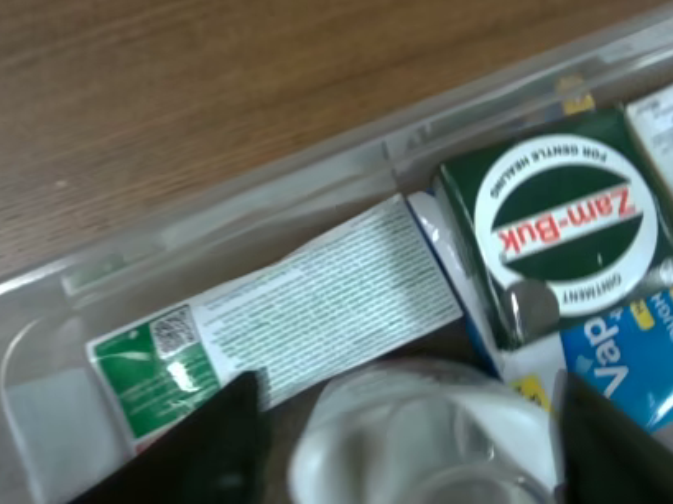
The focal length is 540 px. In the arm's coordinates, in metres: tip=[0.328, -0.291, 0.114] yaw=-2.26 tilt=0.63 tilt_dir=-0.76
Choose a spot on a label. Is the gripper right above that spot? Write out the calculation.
Label: at (298, 322)
Going straight down, the gripper lands at: (398, 351)
Gap right in the picture ≈ -0.035 m
Gap up in the picture ≈ 0.009 m
Picture right, in the arm's axes = (cos(yaw), sin(yaw)) = (cos(-2.26), sin(-2.26)) = (-0.636, -0.772)
Picture up, in the arm's axes = (-sin(yaw), cos(yaw)) = (0.772, -0.636)
Move = gap right × picture right + gap up × picture up = -0.035 × (-0.636, -0.772) + 0.009 × (0.772, -0.636) = (0.029, 0.021) m
Goal = tip + move = (0.328, -0.291) + (0.029, 0.021) = (0.357, -0.270) m
Distance to move = √(0.029² + 0.021²) = 0.036 m
Lined up (within 0.02 m)? 0.036 ≥ 0.02, so no
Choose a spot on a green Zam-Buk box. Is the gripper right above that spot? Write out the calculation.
Green Zam-Buk box: at (568, 249)
Going straight down, the gripper lands at: (398, 351)
Gap right in the picture ≈ 0.050 m
Gap up in the picture ≈ 0.032 m
Picture right, in the arm's axes = (cos(yaw), sin(yaw)) = (cos(-2.26), sin(-2.26)) = (-0.636, -0.772)
Picture up, in the arm's axes = (-sin(yaw), cos(yaw)) = (0.772, -0.636)
Move = gap right × picture right + gap up × picture up = 0.050 × (-0.636, -0.772) + 0.032 × (0.772, -0.636) = (-0.007, -0.059) m
Goal = tip + move = (0.328, -0.291) + (-0.007, -0.059) = (0.321, -0.350) m
Distance to move = √((-0.007)² + (-0.059)²) = 0.059 m
Lined up (within 0.02 m)? 0.059 ≥ 0.02, so no
